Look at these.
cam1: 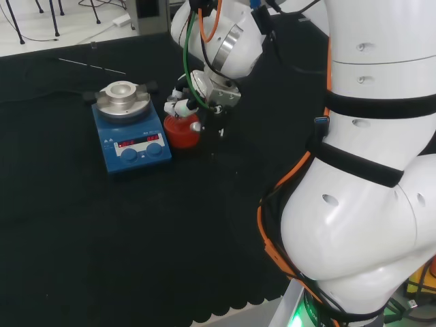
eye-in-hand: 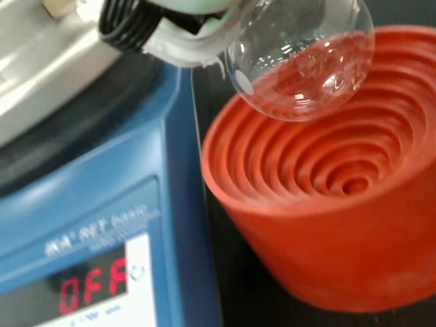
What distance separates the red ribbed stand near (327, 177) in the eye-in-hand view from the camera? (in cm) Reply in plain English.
16.3 cm from the camera.

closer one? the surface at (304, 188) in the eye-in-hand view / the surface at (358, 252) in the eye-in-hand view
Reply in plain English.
The surface at (358, 252) in the eye-in-hand view.

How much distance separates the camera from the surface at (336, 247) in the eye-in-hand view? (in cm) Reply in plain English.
Estimated at 11.8 cm.

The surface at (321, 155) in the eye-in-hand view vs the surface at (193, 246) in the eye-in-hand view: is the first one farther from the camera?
Yes

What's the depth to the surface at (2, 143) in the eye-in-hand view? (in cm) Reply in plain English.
Close to 17.1 cm.

